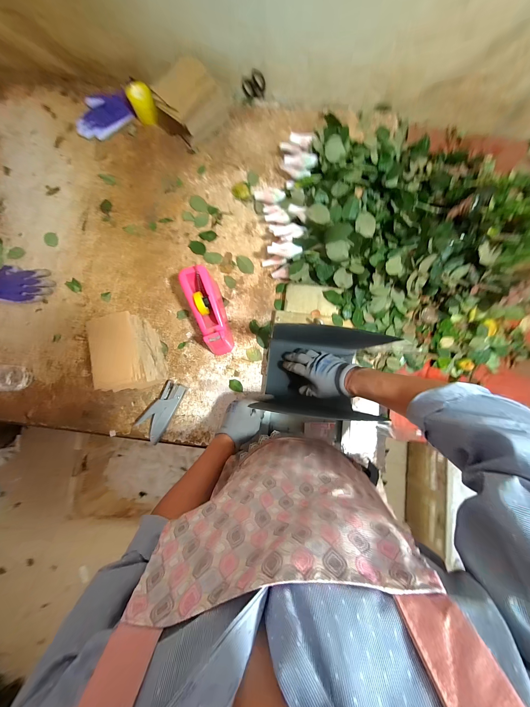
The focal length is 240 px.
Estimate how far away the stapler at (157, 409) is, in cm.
60.1
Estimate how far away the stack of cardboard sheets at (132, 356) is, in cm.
55.2
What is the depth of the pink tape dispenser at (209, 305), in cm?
59.3
